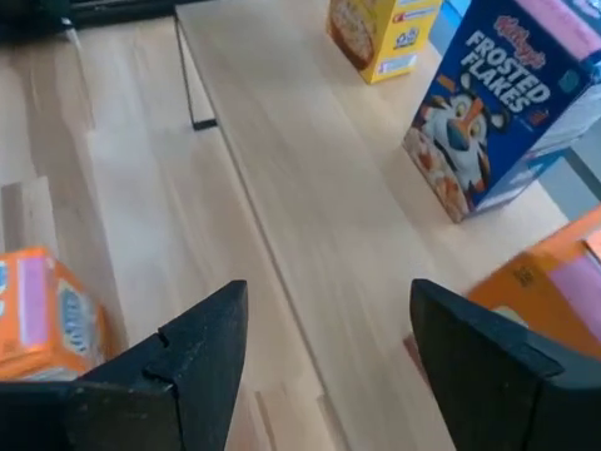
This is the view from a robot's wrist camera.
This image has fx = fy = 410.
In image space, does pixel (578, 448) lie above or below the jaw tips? Below
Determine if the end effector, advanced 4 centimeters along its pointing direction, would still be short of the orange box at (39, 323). Yes
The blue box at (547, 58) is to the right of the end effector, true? Yes
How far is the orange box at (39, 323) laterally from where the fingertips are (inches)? Left 6.1 inches
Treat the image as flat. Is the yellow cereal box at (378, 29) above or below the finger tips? Above
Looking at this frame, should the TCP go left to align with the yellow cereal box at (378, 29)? No
